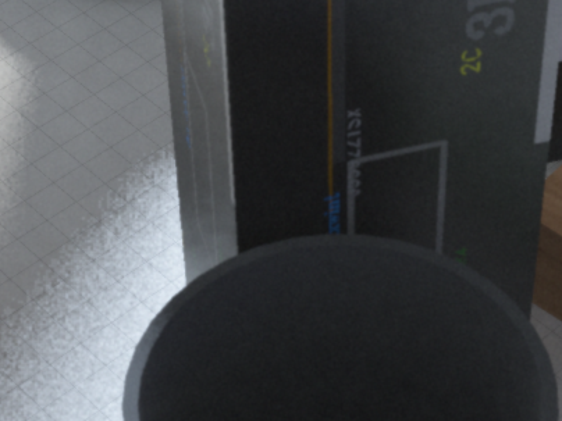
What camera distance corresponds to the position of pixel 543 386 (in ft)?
1.251

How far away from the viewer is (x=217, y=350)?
0.418m

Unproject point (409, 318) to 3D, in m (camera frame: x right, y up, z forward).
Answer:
(0.027, -0.023, 0.420)

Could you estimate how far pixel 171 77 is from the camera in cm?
46.1

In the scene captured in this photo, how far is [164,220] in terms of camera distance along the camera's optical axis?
1.827ft

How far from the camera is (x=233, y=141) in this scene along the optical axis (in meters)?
0.392

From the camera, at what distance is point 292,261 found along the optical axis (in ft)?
1.346

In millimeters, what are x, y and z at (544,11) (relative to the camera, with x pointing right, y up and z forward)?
(52, 39, 389)

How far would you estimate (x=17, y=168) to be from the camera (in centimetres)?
57.2

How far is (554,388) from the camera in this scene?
1.250ft

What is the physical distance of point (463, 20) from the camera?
385 millimetres

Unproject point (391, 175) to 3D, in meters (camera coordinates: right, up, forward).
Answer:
(0.023, 0.007, 0.412)
